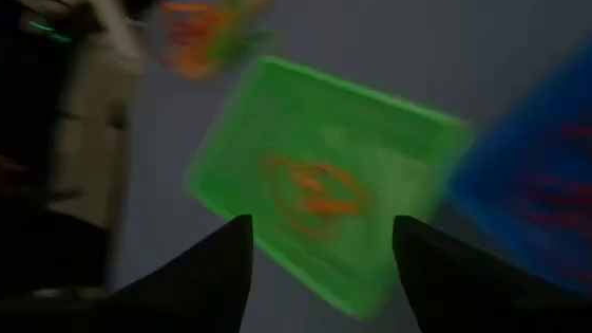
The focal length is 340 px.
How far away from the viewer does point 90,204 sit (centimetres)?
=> 39.4 centimetres
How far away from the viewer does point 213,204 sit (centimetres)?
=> 23.0 centimetres
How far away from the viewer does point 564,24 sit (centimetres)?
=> 21.5 centimetres
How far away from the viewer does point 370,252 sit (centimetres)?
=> 22.2 centimetres
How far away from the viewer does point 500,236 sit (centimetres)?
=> 15.1 centimetres
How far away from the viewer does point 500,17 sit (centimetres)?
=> 23.5 centimetres
